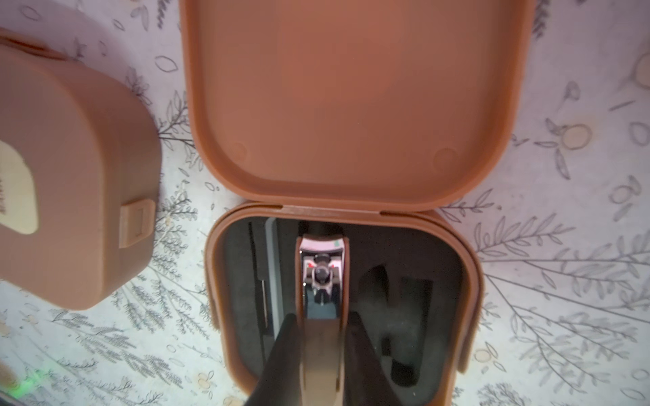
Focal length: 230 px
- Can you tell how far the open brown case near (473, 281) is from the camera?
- 8.5 centimeters
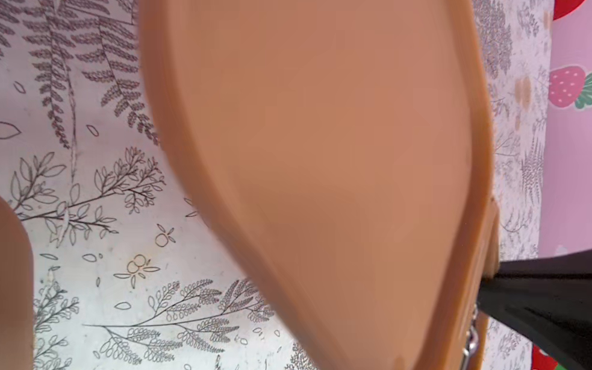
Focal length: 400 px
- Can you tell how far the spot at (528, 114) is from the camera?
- 55.7 centimeters
